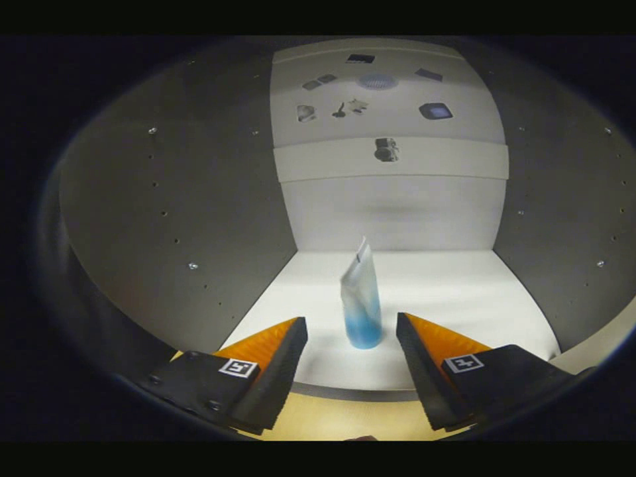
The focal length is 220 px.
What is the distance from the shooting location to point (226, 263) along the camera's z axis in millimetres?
270

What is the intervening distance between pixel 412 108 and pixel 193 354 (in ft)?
1.402

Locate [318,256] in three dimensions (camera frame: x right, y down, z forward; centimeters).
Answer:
(0.0, 4.0, 43.2)

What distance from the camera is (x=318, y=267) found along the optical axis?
38.4 cm

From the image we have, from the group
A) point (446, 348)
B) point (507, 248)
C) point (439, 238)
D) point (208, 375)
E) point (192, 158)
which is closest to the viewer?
point (208, 375)

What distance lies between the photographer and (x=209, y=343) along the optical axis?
8.32 inches

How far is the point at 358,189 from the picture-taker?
37.3 cm

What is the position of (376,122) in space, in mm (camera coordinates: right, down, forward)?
(90, -226, 307)

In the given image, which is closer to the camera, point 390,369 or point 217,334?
point 390,369

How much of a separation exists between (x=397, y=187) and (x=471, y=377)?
1.149 ft

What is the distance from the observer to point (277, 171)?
1.313ft

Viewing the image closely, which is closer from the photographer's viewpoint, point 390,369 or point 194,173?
point 390,369

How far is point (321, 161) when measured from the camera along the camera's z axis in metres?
0.366

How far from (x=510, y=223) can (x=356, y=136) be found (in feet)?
1.048

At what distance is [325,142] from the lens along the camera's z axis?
0.348 meters

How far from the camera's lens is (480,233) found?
1.075ft

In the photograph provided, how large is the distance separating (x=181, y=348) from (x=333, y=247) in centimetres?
34.7

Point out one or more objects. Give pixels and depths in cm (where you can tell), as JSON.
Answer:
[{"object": "white tube", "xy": [362, 298]}, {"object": "white back panel", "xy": [394, 212], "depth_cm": 37.3}]
